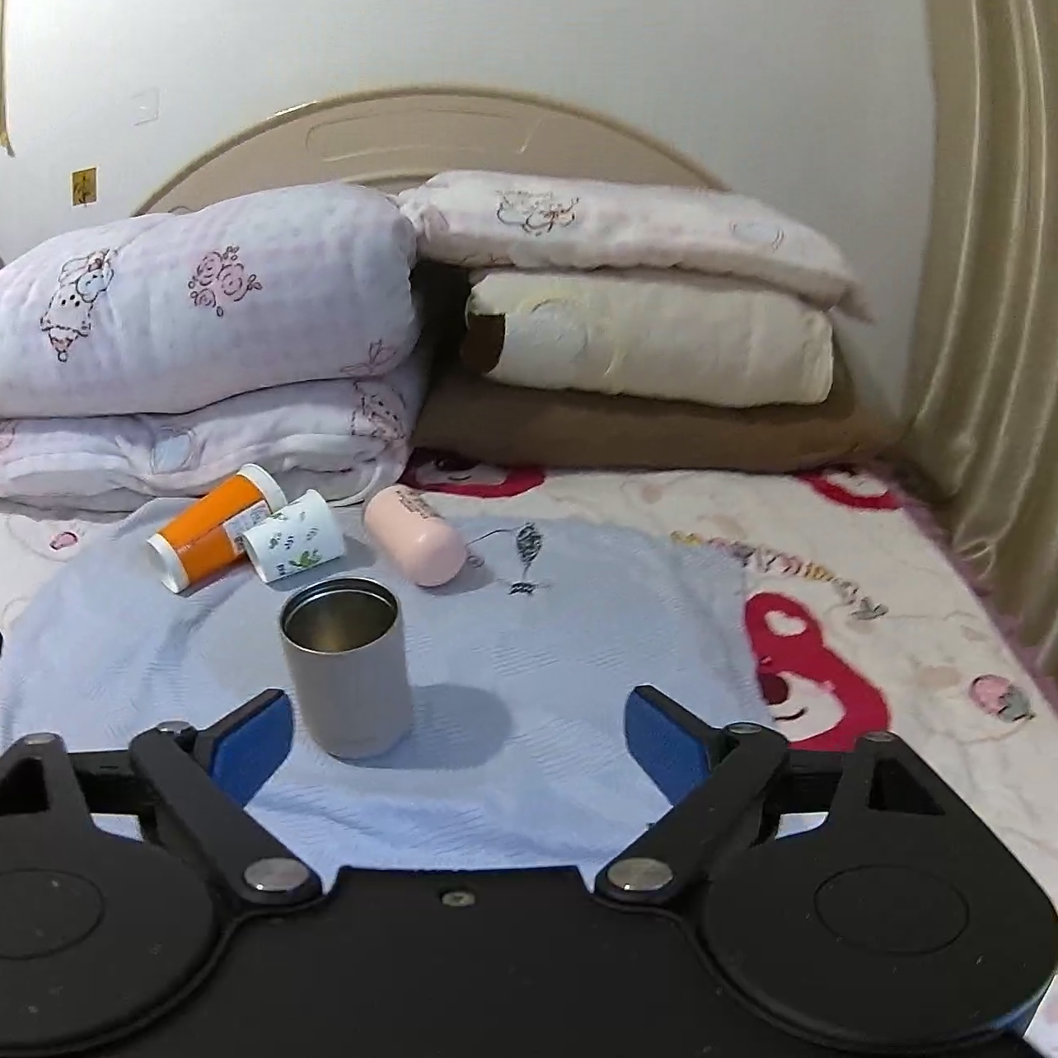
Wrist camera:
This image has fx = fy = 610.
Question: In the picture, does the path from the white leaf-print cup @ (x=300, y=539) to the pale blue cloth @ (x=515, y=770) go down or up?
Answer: Down

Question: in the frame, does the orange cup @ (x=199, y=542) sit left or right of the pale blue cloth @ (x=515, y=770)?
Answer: Left

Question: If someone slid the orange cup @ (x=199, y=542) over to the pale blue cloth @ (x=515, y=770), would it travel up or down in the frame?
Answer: Down

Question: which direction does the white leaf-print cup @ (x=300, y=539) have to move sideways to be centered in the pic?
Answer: Right

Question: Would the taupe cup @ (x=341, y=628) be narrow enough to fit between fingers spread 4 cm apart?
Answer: No

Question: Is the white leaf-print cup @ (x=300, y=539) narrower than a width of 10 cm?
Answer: Yes

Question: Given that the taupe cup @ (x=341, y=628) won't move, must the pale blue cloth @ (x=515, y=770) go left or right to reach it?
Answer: Left

